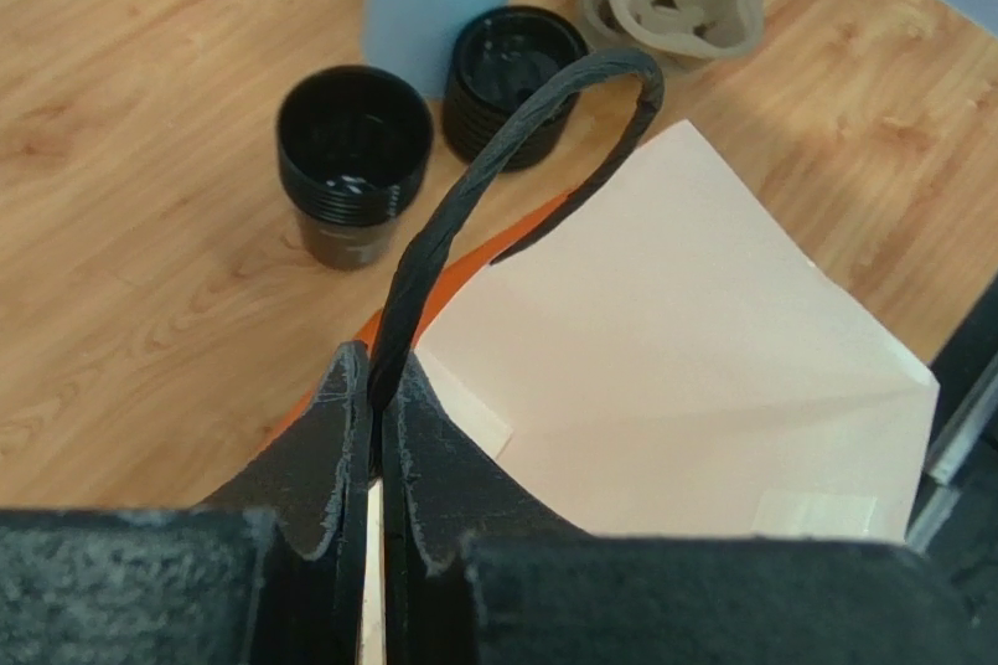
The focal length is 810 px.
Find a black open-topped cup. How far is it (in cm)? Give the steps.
Location: (355, 129)
Opposite edges: (355, 66), (355, 267)
Size in the image = 267 - 66 = 201 px
Real size ≈ 13.0 cm
Depth = focal length * real size / size in the image = 810 * 13.0 / 201 = 52.4 cm
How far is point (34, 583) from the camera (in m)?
0.032
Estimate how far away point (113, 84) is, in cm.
60.7
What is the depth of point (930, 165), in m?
0.633
